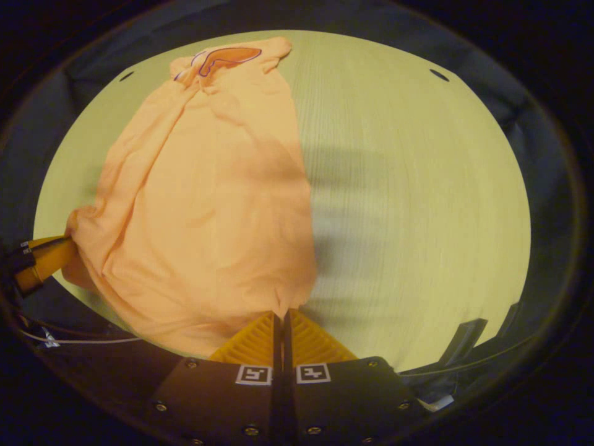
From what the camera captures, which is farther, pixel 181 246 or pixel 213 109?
pixel 213 109

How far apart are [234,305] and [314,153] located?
162 millimetres

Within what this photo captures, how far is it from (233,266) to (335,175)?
0.12 meters

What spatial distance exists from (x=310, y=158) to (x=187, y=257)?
0.15 meters

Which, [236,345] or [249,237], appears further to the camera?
[249,237]

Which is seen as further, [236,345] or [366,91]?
[366,91]

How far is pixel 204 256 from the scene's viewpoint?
15.0 centimetres

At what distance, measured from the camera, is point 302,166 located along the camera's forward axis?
0.16 meters

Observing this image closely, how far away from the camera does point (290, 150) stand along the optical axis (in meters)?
0.17

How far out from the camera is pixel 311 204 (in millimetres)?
159

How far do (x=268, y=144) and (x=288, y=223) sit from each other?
8.5 cm

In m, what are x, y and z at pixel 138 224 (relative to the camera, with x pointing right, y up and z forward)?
(-0.159, 0.000, 0.153)

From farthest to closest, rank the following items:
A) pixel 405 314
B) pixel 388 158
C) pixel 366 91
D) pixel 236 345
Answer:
pixel 366 91 → pixel 388 158 → pixel 405 314 → pixel 236 345

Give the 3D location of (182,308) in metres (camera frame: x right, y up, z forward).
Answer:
(-0.104, -0.089, 0.144)

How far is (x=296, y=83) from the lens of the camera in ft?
0.64

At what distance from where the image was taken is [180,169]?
16.3 cm

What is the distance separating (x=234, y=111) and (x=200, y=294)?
0.21 m

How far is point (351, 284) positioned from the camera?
148 mm

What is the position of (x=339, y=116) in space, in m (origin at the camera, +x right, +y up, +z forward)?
(0.047, 0.126, 0.178)

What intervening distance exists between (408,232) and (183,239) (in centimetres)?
19.8

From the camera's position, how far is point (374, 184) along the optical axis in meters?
0.16

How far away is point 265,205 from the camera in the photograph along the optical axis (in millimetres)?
156

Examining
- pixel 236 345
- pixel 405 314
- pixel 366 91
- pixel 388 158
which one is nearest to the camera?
pixel 236 345
